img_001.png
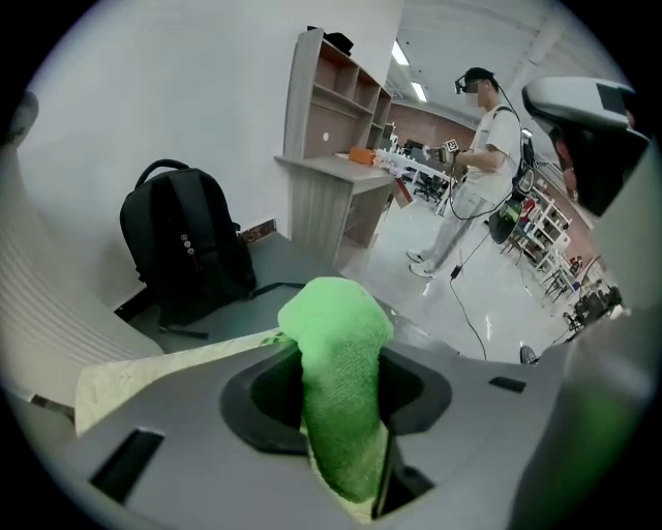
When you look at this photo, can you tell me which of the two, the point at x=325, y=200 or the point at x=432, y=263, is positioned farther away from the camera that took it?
the point at x=432, y=263

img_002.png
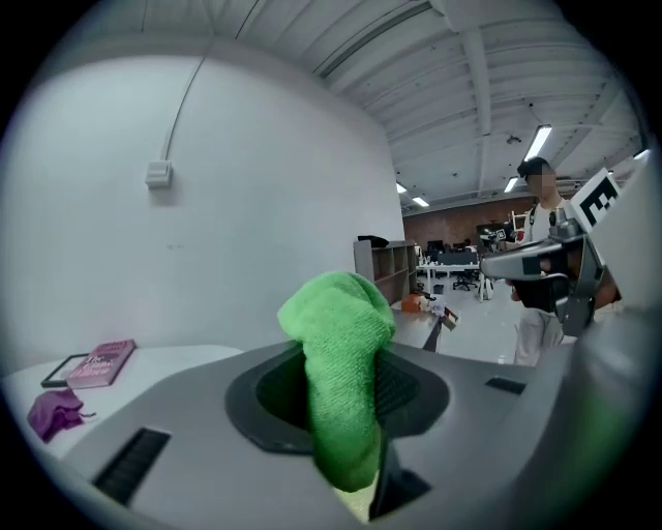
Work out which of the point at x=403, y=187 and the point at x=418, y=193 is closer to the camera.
the point at x=403, y=187

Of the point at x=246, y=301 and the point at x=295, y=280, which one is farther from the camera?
the point at x=295, y=280

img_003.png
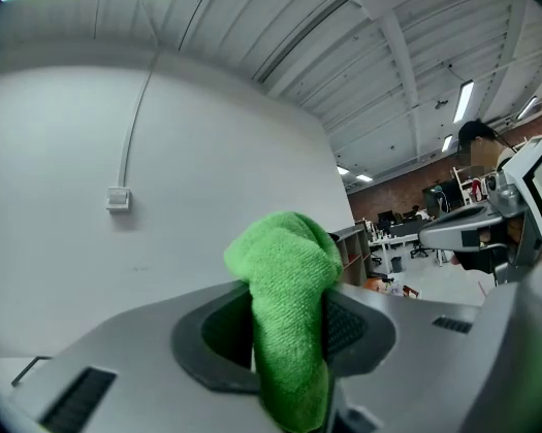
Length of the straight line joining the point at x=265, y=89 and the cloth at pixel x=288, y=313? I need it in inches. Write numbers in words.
sixty-eight inches

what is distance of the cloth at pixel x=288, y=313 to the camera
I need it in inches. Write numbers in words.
three inches

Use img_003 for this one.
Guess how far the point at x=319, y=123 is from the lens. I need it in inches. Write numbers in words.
seventy-one inches

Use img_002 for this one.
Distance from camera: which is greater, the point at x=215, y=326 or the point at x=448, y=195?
the point at x=448, y=195

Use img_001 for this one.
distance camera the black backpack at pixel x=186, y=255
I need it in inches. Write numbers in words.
sixteen inches

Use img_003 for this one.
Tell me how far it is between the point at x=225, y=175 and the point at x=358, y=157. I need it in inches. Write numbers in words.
one hundred forty-three inches

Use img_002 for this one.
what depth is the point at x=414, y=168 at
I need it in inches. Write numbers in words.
one hundred five inches

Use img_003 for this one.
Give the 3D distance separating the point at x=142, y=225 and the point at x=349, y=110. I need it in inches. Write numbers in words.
ninety-nine inches

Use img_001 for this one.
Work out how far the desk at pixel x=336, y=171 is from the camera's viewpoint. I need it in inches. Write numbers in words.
twenty-two inches

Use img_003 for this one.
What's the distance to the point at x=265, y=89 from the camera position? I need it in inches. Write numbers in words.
forty-eight inches

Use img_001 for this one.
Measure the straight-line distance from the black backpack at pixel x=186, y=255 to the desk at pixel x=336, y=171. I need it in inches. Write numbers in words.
twenty-four inches

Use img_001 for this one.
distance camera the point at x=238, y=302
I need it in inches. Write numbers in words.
twenty-two inches

